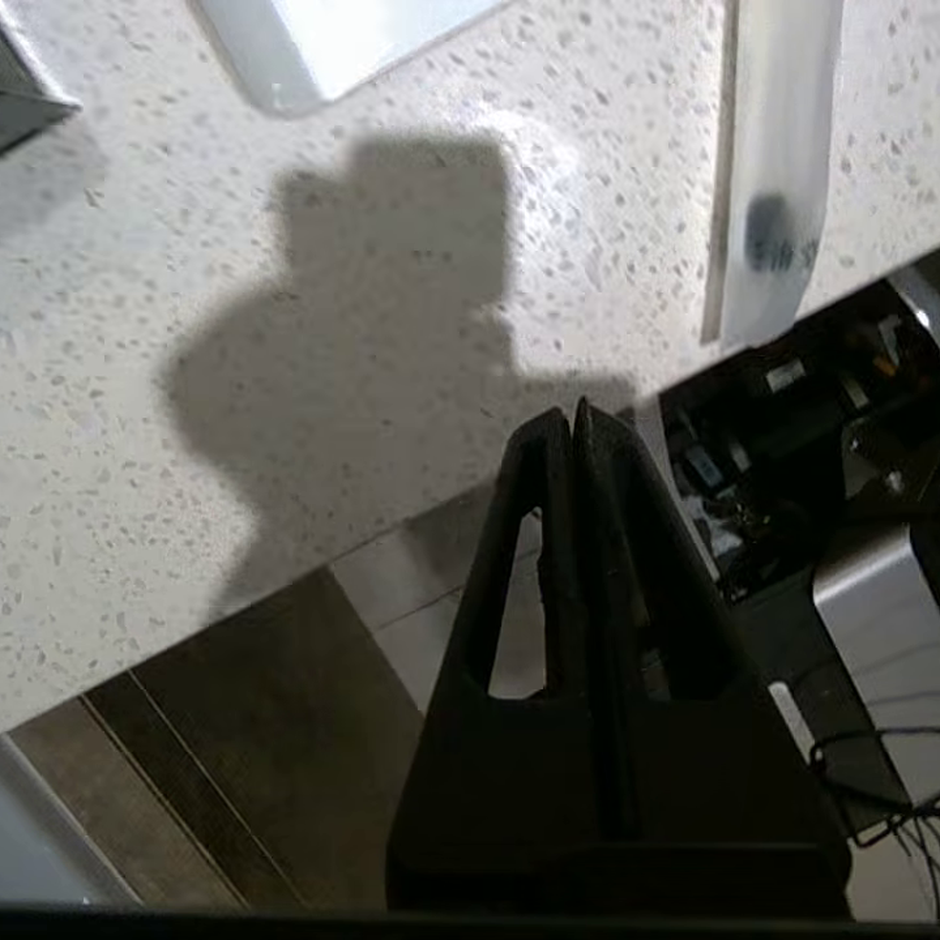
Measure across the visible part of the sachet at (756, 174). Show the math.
Actual span ≈ 3.6 cm
Edge pixels: (717, 172), (828, 179)
Span in the image = √((828 − 717)² + (179 − 172)²) = 111 px
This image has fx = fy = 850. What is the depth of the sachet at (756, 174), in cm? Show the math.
Depth = focal length × actual span / span in the image = 850 × 3.6 / 111 = 27.6 cm
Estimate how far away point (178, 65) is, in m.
0.251
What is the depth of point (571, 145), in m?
0.265
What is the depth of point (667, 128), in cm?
26.6
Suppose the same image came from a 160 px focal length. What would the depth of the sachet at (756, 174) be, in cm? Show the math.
Depth = focal length × actual span / span in the image = 160 × 3.6 / 111 = 5.2 cm
